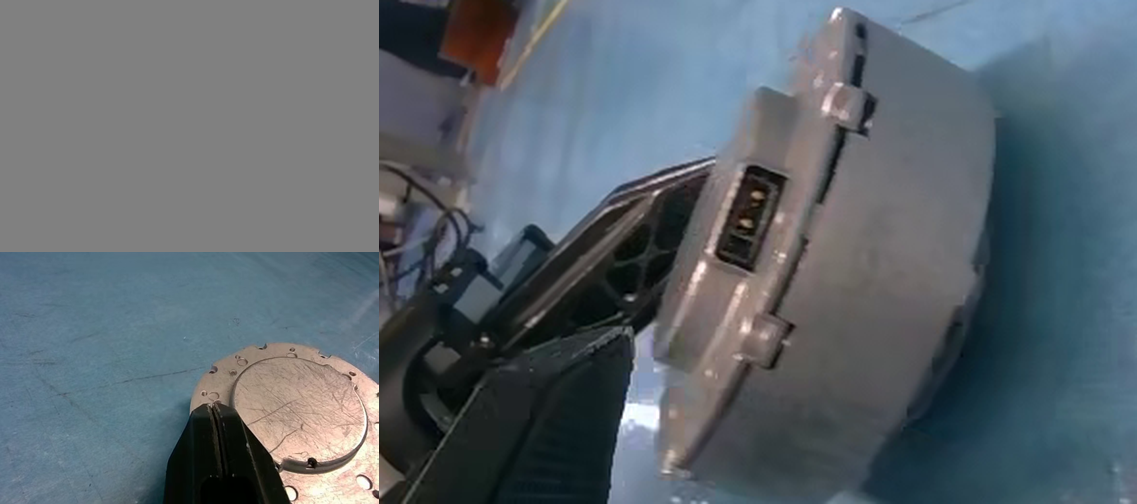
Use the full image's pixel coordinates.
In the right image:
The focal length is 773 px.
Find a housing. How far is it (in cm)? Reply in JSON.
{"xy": [836, 256], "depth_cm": 10.8}
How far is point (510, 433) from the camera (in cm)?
7.0
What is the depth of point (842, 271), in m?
0.11
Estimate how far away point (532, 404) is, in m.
0.07
